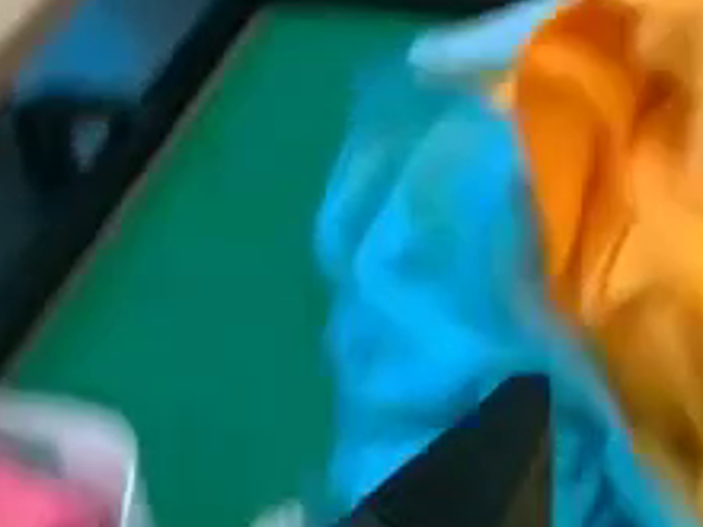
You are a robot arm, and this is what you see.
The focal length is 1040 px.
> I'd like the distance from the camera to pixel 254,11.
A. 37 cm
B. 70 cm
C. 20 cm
B
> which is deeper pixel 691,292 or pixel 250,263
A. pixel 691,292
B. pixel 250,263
B
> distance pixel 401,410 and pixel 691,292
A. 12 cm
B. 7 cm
A
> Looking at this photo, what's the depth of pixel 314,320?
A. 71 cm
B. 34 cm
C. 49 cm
C
